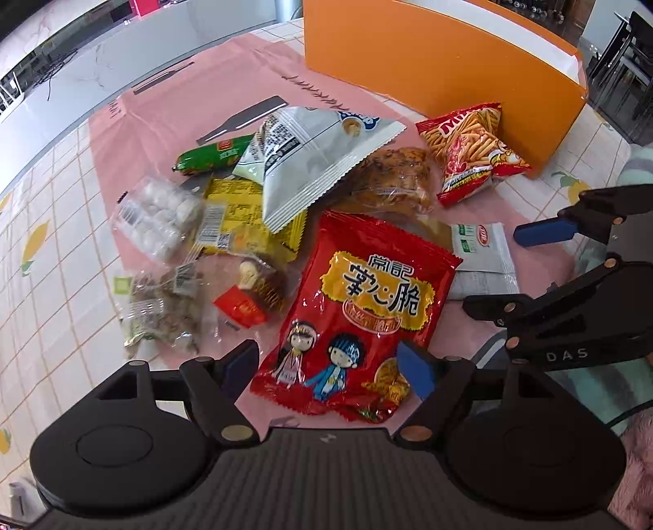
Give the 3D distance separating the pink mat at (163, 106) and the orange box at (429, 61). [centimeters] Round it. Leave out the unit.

30

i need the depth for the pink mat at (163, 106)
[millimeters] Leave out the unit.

288

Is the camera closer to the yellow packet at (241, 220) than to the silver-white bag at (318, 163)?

no

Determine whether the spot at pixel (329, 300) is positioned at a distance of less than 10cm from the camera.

no

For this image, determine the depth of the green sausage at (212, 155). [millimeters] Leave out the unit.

225

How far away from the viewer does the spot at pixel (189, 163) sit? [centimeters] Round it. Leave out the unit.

22

